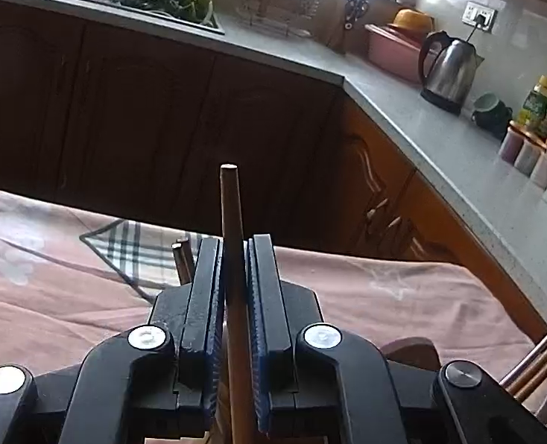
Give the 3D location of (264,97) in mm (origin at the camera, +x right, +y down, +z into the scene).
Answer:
(-24, -336, 1220)

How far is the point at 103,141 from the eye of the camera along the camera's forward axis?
1.213 metres

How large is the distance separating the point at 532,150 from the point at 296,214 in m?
0.699

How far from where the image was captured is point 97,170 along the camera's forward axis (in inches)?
49.69

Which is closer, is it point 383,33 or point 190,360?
point 190,360

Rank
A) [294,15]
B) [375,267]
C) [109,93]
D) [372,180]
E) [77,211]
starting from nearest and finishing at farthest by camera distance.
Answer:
[77,211], [375,267], [372,180], [109,93], [294,15]

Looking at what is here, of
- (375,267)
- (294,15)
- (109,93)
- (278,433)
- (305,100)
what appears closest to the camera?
(278,433)

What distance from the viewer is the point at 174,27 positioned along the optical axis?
1.066 m

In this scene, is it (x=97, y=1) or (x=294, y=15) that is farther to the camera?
(x=294, y=15)

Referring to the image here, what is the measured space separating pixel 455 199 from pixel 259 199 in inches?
29.10

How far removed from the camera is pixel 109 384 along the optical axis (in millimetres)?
70

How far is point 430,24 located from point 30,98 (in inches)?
54.93

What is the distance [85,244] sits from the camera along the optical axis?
0.416 m

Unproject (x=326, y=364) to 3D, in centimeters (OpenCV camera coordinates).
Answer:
(0.9, 2.5, 7.8)

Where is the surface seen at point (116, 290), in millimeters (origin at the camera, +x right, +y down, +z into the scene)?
(-135, 64, 386)

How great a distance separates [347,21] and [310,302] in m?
1.597

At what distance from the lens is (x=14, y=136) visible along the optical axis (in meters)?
1.141

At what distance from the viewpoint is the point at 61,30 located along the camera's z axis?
3.272ft

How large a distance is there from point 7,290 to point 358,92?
3.283 ft

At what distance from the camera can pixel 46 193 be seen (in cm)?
127.2

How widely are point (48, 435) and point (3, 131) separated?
4.296 ft

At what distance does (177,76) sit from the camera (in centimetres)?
114.1

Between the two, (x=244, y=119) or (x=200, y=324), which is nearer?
(x=200, y=324)
